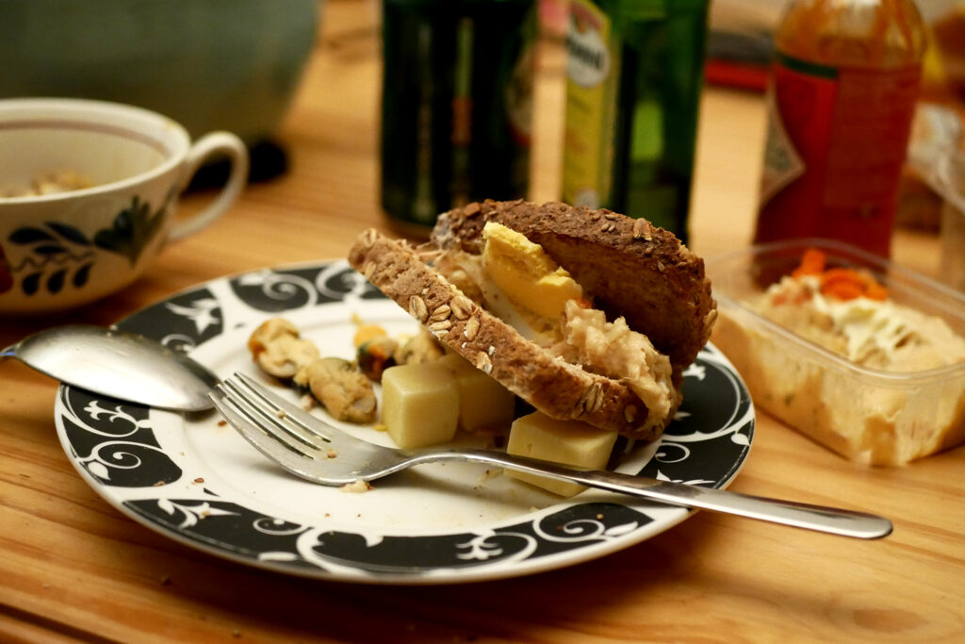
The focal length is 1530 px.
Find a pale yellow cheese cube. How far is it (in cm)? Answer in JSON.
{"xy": [559, 448], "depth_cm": 45.2}
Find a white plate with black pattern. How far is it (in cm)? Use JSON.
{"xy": [398, 507], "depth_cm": 44.7}
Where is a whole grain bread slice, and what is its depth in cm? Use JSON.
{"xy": [498, 342], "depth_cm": 45.4}
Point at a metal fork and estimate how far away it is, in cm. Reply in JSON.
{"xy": [369, 465], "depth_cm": 46.2}
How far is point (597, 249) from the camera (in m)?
0.47
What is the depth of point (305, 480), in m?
0.46
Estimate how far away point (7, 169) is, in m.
0.60
